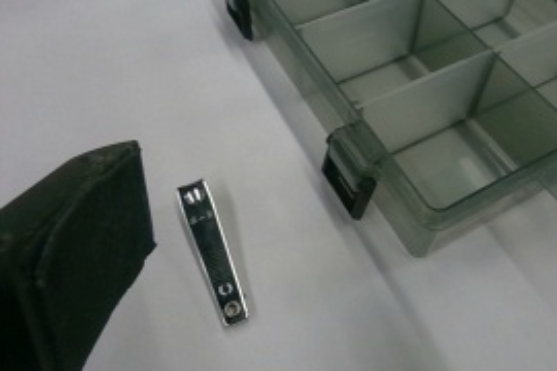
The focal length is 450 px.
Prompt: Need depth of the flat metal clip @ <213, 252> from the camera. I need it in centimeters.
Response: about 16.4 cm

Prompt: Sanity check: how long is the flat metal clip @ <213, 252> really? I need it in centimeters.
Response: about 5.5 cm

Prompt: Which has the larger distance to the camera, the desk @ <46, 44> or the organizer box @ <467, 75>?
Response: the desk

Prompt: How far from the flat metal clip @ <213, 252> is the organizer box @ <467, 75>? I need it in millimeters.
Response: about 119 mm

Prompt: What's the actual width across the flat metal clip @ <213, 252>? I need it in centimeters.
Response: about 1.2 cm

